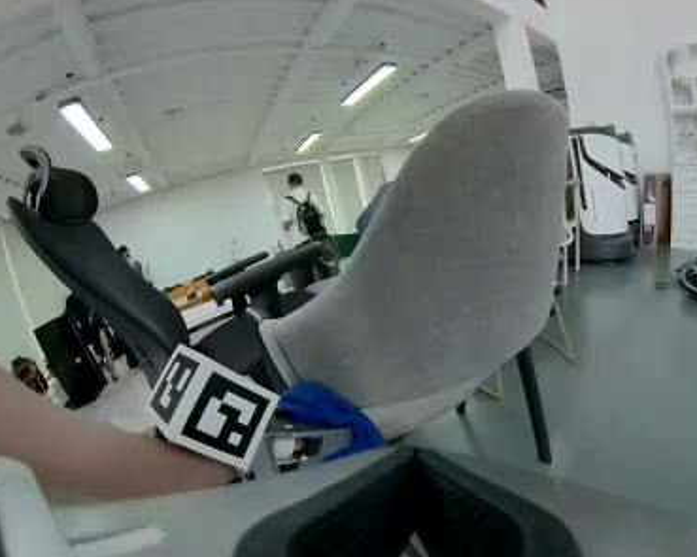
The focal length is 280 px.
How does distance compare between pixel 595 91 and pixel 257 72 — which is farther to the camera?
pixel 257 72

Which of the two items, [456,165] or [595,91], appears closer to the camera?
[456,165]

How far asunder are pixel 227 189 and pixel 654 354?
22.427 ft

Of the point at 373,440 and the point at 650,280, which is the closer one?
the point at 373,440

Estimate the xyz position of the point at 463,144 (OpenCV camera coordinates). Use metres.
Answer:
(0.076, -0.096, 0.179)

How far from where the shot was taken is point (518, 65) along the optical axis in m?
2.035

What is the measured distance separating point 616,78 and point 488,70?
7.211 feet

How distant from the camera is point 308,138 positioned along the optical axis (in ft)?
16.447

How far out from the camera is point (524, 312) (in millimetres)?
253

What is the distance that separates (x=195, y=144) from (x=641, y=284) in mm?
5806

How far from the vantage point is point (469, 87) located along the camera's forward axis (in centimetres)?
417.2

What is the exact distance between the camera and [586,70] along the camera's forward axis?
1.961m

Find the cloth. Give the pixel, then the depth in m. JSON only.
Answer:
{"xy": [329, 418], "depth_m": 0.286}

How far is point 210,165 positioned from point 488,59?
5281 mm

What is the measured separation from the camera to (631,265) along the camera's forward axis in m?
1.424

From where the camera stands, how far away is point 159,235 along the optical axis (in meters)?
5.691

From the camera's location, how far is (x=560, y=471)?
20.26 inches

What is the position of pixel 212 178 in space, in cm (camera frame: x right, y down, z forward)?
(-289.6, -210.0, 585.8)

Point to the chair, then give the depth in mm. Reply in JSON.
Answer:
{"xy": [433, 267], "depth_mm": 213}
